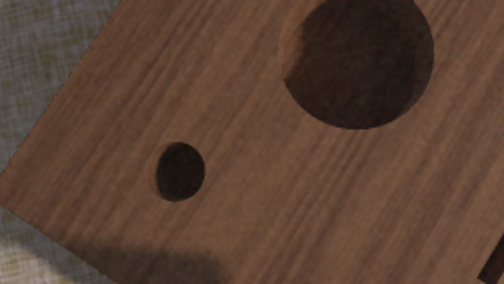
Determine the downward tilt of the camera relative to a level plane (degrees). 84
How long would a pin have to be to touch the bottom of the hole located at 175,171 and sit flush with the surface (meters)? 0.021
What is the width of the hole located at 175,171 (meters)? 0.018
